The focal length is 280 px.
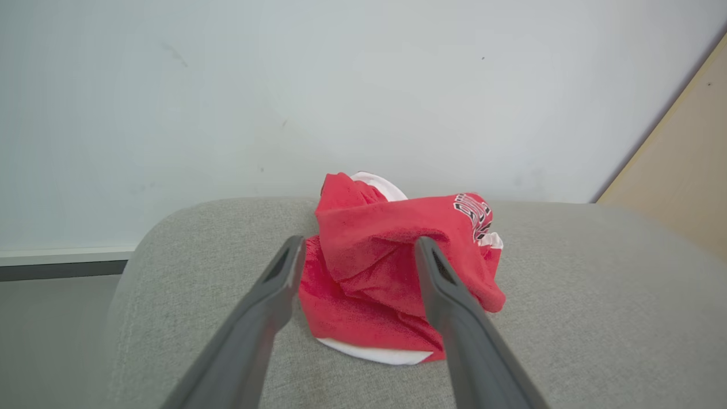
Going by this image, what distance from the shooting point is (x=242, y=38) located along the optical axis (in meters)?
0.42

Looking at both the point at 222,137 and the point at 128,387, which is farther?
the point at 222,137

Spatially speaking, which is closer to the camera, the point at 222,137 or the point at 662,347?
the point at 662,347

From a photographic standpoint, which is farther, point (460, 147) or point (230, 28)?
point (460, 147)

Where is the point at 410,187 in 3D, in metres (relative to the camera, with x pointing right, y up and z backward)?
(0.117, 0.042, -0.706)

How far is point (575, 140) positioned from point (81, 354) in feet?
4.07

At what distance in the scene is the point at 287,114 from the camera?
0.51 meters

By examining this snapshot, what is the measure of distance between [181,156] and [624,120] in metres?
1.14

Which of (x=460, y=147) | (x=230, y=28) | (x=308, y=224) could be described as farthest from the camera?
(x=460, y=147)

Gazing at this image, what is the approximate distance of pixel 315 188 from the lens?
613 millimetres

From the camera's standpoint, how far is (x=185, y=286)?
0.691 ft

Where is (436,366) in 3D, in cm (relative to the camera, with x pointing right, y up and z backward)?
(4.8, -10.5, -17.3)

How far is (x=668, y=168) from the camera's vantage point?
75.7cm

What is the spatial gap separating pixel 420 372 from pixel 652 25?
3.007 ft

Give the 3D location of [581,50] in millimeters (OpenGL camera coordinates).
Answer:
(497, 353, -639)

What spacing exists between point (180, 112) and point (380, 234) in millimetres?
452

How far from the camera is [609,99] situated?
0.77 meters

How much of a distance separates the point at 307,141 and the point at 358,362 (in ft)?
1.48

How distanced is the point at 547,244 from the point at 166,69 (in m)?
0.57

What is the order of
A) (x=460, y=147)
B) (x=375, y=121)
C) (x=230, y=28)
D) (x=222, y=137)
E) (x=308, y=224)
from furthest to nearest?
(x=460, y=147) → (x=375, y=121) → (x=222, y=137) → (x=230, y=28) → (x=308, y=224)

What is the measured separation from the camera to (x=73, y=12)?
0.34m

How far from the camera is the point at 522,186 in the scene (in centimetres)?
86.6

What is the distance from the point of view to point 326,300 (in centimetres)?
17.4
